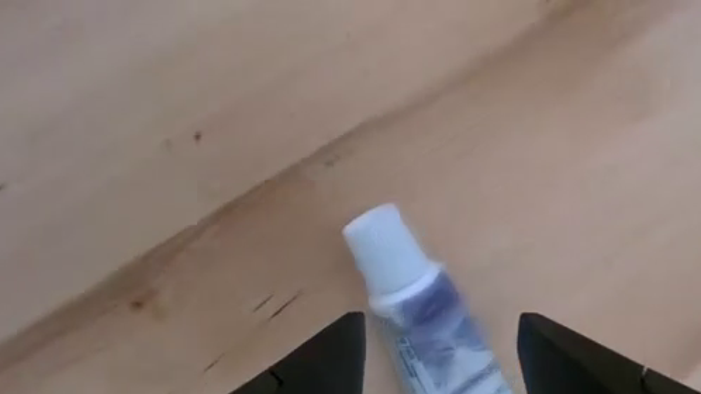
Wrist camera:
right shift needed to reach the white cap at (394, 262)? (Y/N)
N

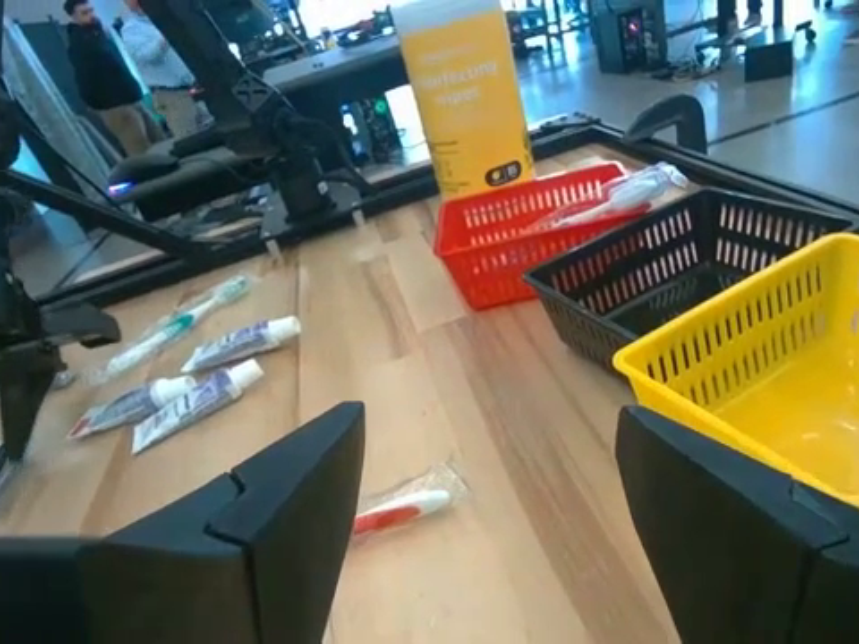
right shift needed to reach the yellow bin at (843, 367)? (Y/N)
Y

